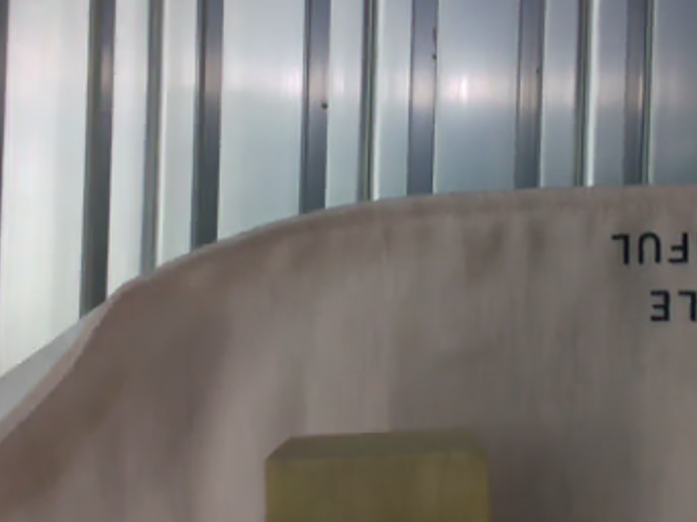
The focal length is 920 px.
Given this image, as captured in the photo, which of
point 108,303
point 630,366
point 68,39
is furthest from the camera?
point 68,39

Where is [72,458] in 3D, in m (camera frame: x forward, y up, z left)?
(0.340, -0.072, 0.101)

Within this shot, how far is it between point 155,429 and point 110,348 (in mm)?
34

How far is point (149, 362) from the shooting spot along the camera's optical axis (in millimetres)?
338

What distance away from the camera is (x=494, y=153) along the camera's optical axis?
339mm

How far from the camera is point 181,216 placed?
0.346 m

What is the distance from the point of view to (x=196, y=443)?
33.8 centimetres

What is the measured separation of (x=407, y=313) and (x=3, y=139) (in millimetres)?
163

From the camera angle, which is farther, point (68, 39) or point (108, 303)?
point (68, 39)

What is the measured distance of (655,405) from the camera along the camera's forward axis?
32.7 centimetres

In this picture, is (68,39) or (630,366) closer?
(630,366)

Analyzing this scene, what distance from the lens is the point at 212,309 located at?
0.333 meters

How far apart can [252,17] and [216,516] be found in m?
0.185

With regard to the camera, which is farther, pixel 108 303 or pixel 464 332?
pixel 464 332

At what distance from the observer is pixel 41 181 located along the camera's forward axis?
0.349 m

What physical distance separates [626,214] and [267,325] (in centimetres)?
13.6

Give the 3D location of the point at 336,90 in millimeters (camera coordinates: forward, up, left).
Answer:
(344, 63, 4)

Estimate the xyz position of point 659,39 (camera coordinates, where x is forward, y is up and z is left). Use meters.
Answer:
(0.338, 0.082, -0.115)

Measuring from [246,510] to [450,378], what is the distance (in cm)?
8.9

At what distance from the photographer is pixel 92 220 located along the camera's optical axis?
1.138 ft

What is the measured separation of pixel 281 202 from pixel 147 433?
98 millimetres

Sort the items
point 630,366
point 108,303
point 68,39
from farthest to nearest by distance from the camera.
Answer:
1. point 68,39
2. point 630,366
3. point 108,303

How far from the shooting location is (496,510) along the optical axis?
1.087 ft
